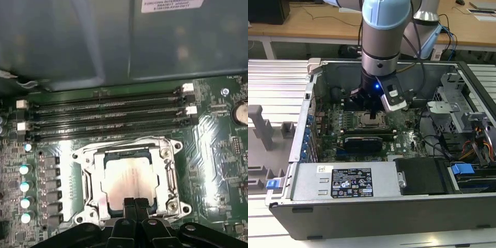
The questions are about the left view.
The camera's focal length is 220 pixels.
the spot at pixel column 173, row 72 depth (from camera): 196 millimeters.
the cpu cover @ column 166, row 171 depth (from camera): 191 millimeters.
viewer distance to the spot at pixel column 11, row 89: 194 millimeters.
depth reading for the spot at pixel column 190, row 110: 188 millimeters.
